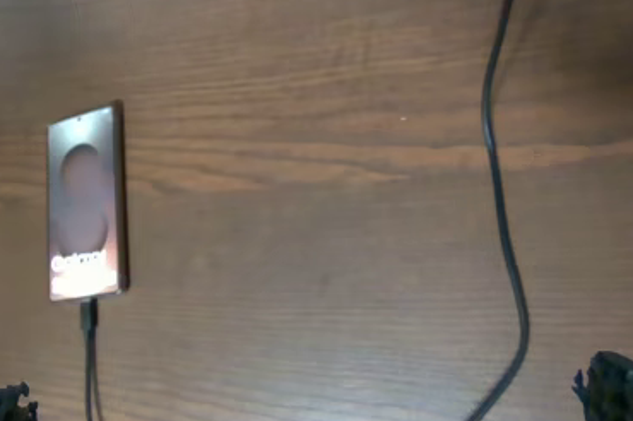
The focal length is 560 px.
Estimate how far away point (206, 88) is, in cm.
45.5
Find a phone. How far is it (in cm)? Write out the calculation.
Position in the image: (89, 269)
Edge pixels: (83, 113), (89, 296)
Apparent span = √((89 - 83)² + (296 - 113)²) = 183 px
Actual span ≈ 15.8 cm
Depth = focal length · actual span / apparent span = 560 · 15.8 / 183 = 48.3 cm
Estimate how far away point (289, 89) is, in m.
0.426
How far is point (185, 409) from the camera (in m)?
0.413
